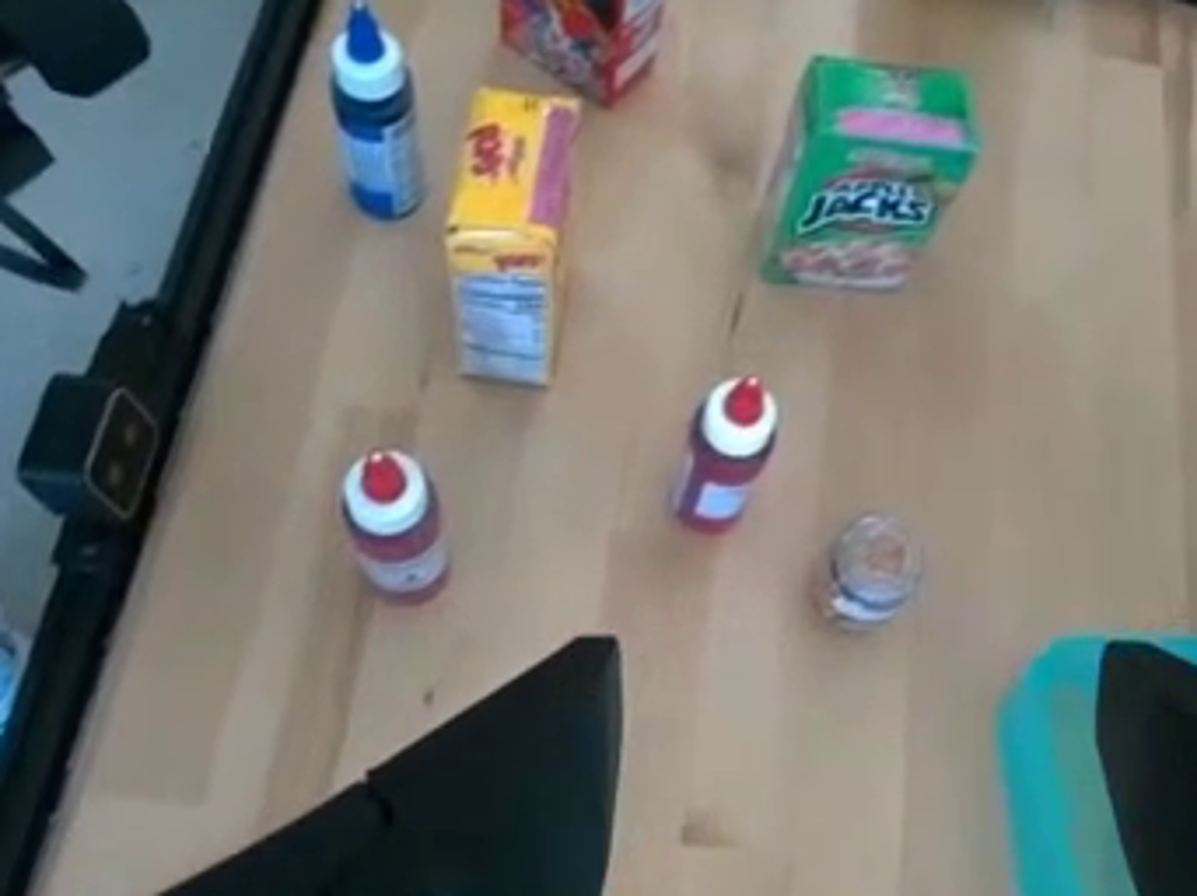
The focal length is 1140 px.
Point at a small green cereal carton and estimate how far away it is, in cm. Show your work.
Location: (883, 141)
Edges: (779, 166), (956, 186)
Span in the image = √((956 - 779)² + (186 - 166)²) = 178 px
True span ≈ 7.8 cm
Depth = focal length × true span / span in the image = 1140 × 7.8 / 178 = 50.0 cm
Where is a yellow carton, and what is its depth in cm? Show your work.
Location: (509, 201)
Edges: (450, 230), (562, 241)
Span in the image = √((562 - 450)² + (241 - 230)²) = 113 px
True span ≈ 4.1 cm
Depth = focal length × true span / span in the image = 1140 × 4.1 / 113 = 41.4 cm
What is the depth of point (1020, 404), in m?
0.579
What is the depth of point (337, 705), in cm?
46.3
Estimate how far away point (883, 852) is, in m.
0.484
